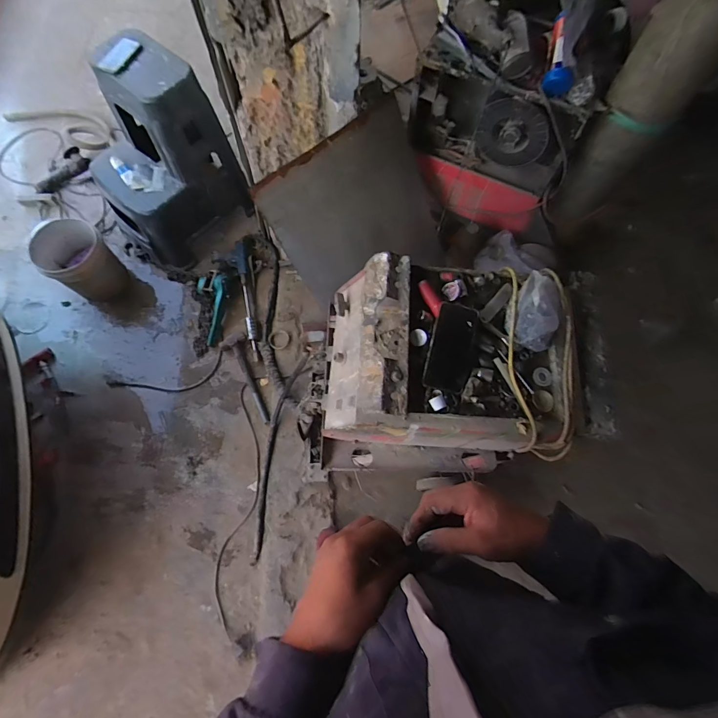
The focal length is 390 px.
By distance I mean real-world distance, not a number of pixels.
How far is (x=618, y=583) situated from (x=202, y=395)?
1484 mm

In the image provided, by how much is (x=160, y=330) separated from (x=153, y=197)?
20.95 inches

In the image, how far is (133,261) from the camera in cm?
179.5

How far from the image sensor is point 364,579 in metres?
0.376

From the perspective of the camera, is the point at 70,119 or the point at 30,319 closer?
the point at 30,319

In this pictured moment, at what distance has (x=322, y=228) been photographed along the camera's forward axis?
4.228ft

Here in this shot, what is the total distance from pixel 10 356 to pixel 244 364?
0.751 m

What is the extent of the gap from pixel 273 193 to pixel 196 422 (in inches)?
35.89

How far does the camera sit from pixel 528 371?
73.7 cm

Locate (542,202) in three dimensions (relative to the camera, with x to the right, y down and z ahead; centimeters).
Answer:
(70.6, -60.1, 149.4)

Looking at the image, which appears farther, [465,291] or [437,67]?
[437,67]

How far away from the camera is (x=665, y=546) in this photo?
141.7cm

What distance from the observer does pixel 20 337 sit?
163.6 cm

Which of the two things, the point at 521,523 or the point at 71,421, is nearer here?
the point at 521,523

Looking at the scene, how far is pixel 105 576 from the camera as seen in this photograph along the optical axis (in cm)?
136.0

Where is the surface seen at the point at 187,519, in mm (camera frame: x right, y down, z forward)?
(-624, 583, 1416)

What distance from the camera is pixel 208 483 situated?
1.457 metres

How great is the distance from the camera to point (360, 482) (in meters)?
1.478

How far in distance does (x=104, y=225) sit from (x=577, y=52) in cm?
194.7

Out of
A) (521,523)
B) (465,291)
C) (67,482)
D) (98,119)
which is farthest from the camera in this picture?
(98,119)

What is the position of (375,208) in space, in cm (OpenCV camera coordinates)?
(5.2, -46.9, 121.3)

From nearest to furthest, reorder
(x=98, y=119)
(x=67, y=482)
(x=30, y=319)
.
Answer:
(x=67, y=482) → (x=30, y=319) → (x=98, y=119)

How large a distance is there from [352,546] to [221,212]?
5.704ft
